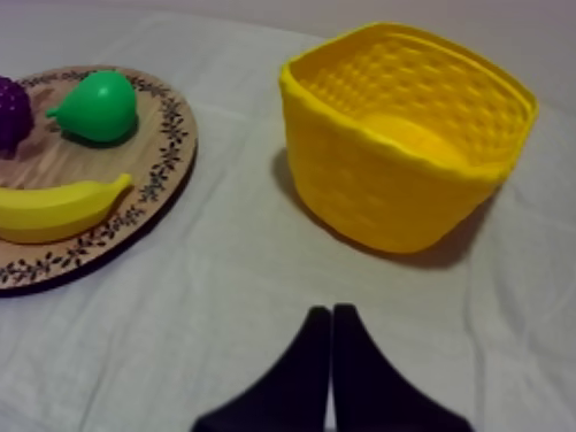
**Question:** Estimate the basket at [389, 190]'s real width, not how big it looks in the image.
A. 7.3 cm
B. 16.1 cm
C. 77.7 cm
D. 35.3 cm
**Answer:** B

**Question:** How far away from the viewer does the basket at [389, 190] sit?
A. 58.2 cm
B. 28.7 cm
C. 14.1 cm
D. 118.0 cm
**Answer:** B

